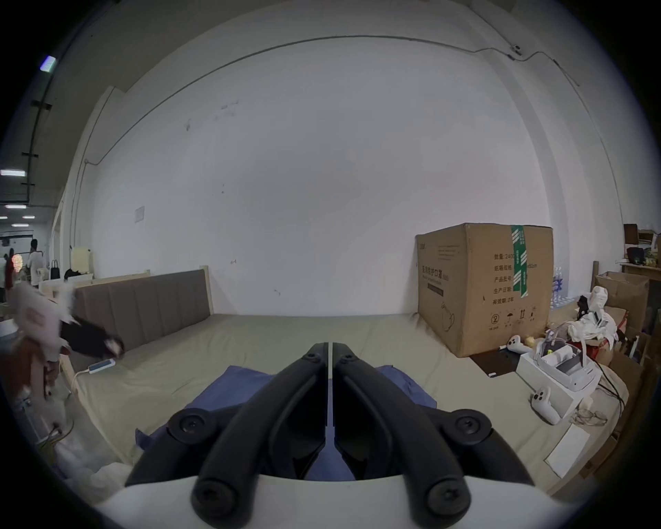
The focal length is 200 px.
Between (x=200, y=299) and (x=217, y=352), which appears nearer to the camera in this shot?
(x=217, y=352)

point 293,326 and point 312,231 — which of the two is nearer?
point 293,326

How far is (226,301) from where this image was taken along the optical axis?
135.0 cm

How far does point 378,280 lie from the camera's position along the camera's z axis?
3.963ft

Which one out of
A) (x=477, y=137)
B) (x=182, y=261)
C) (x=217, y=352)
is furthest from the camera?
(x=182, y=261)

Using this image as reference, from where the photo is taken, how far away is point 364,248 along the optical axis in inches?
47.44

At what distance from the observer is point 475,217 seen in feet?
3.586

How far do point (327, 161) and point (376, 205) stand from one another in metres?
0.447

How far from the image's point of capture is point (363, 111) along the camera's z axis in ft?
3.716

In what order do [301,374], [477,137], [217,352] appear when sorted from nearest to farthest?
[301,374] → [217,352] → [477,137]

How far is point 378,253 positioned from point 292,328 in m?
0.679

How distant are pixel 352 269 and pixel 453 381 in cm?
86.9

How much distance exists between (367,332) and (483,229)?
695 millimetres

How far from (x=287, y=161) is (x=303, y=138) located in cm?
20.9

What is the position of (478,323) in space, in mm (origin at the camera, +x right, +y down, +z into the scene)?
(539, 212, 561)

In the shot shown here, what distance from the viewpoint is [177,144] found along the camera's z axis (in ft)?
4.388

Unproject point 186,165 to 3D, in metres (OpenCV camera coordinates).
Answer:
(-1.326, -0.921, 1.331)

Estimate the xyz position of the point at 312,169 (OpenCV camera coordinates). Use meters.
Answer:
(-0.117, -0.637, 1.206)

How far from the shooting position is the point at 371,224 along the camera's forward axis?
1.188 m

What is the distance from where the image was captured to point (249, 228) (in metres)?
1.285

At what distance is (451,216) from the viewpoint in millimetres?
1117

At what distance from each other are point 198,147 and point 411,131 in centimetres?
178.9

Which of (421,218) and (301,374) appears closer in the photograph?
(301,374)
